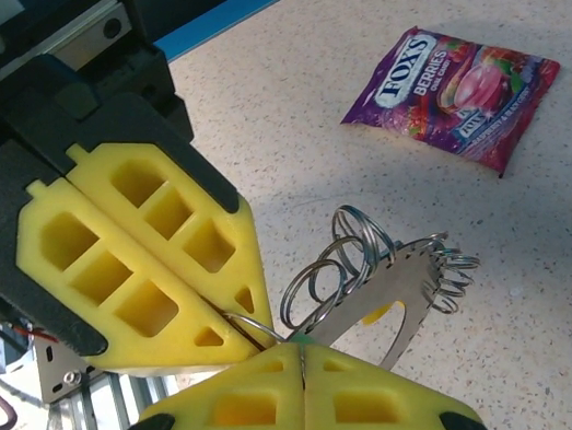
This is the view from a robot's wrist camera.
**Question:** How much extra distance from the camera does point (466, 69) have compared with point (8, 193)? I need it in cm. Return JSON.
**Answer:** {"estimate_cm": 29.9}

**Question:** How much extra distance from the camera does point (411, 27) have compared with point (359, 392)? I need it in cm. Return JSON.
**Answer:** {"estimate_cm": 38.6}

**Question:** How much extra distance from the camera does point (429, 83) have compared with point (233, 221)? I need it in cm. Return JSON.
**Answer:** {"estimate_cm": 29.6}

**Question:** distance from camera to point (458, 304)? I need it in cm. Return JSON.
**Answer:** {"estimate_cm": 33.7}

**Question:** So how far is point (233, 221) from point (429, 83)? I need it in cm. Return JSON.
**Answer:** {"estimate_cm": 35.6}

